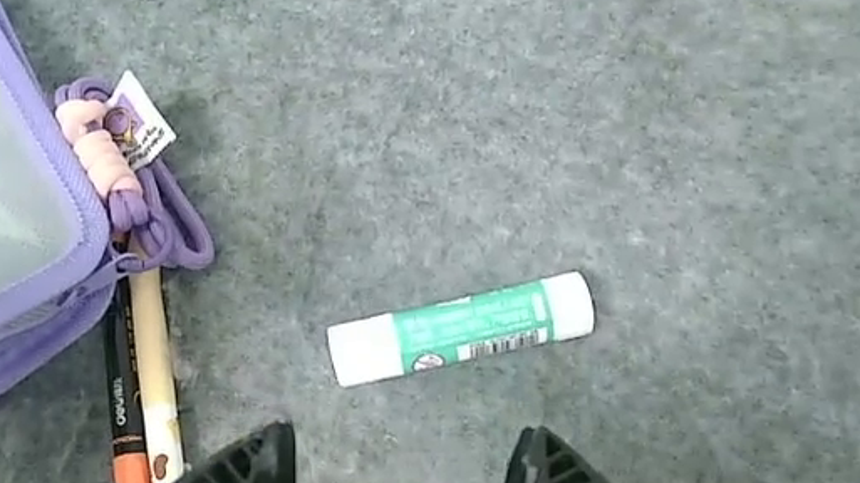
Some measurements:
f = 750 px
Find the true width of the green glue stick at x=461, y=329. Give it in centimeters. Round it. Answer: About 2 centimeters, judging by the image.
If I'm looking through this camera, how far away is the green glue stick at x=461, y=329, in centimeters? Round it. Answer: It's about 24 centimeters away.
